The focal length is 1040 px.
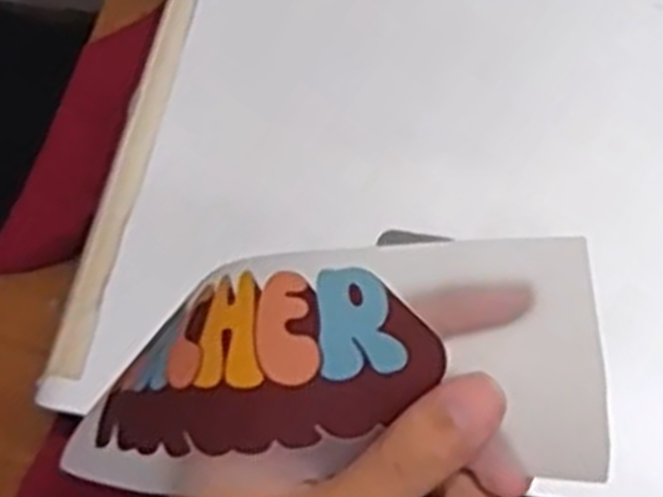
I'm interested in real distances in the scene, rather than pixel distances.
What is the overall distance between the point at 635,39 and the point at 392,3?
159mm

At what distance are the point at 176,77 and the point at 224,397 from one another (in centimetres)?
41.2

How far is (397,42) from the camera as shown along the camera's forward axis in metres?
0.660

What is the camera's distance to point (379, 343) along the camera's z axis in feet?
0.916

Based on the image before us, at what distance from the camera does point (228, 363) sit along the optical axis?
28.9cm

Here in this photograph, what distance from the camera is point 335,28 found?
2.192 ft

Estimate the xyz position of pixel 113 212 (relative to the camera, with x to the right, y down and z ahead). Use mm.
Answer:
(-130, -24, 658)

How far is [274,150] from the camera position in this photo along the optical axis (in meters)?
0.655

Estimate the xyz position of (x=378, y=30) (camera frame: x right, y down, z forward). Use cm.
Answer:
(3.1, -14.2, 66.4)

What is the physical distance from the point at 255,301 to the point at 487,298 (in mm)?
63

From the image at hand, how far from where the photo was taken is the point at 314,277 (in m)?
0.278

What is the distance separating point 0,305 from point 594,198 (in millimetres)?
446

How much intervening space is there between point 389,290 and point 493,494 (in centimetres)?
6.2

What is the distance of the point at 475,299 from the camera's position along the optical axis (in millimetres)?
279

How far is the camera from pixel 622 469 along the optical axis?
1.800ft

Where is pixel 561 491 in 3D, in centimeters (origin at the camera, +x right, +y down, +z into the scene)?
(12.2, 12.7, 54.9)

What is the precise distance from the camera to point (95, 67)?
2.902 feet
